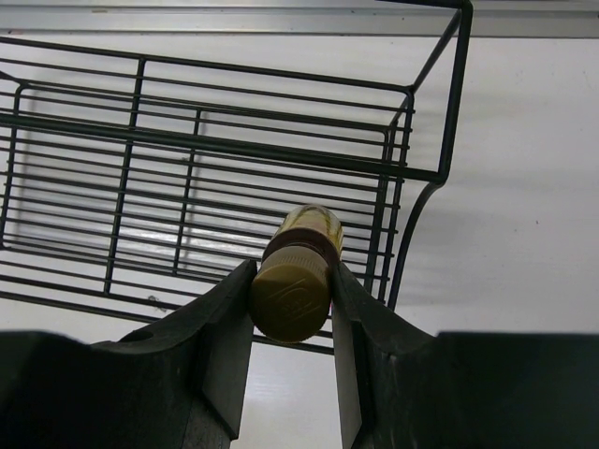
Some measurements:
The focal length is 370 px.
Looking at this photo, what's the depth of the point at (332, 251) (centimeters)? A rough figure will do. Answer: 15 centimeters
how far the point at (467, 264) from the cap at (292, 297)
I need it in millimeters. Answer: 332 millimeters
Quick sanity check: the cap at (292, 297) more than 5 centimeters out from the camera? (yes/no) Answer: Yes
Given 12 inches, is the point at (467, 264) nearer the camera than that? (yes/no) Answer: No
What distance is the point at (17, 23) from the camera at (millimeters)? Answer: 446 millimeters
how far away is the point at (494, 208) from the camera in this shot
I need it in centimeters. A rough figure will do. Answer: 40 centimeters
